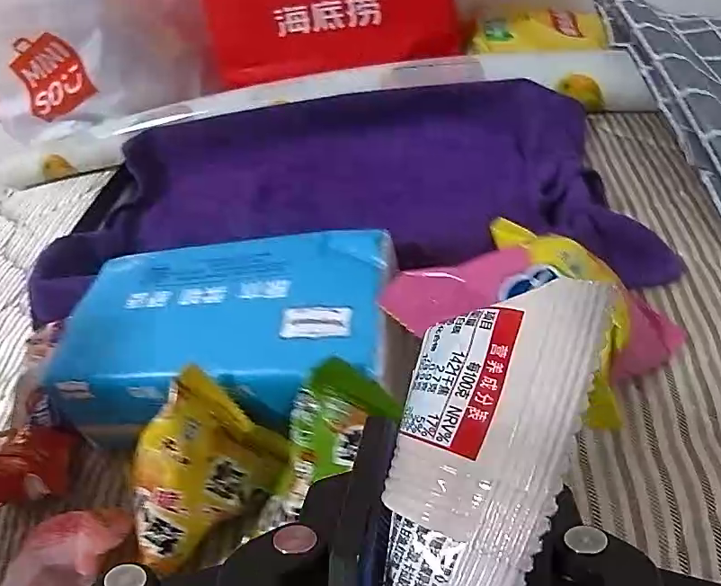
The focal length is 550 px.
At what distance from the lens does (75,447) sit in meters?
0.257

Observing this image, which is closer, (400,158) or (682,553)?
(682,553)

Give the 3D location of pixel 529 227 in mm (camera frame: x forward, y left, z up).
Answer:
(298, -94, 37)

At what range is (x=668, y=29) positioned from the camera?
1.190ft

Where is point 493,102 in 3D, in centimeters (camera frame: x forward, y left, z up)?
(40.2, -9.9, 14.7)

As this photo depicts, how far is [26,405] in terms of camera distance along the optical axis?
21.0cm

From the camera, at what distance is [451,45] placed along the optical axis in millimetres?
449

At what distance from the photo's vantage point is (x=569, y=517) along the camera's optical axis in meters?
0.080

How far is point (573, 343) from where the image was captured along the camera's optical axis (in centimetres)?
6.9

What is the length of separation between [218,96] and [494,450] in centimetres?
45.6

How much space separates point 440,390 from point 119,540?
6.98 inches

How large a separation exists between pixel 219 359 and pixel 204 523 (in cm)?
6.3

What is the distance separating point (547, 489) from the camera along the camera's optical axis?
0.213ft

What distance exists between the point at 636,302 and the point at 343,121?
28.8 cm

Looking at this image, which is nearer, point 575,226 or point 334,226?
point 575,226

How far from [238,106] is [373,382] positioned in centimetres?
33.5

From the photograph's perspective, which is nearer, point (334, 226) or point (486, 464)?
point (486, 464)

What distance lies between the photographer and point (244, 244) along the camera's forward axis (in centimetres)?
25.5

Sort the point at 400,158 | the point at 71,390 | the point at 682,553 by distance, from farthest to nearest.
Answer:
the point at 400,158 > the point at 71,390 > the point at 682,553

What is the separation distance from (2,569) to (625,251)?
1.181 ft

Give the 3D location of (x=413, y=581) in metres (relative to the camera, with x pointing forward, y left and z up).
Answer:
(0.074, -0.007, -0.043)

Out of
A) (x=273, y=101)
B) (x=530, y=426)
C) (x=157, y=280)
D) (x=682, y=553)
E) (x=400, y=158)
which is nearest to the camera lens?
(x=530, y=426)

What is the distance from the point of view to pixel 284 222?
0.361m
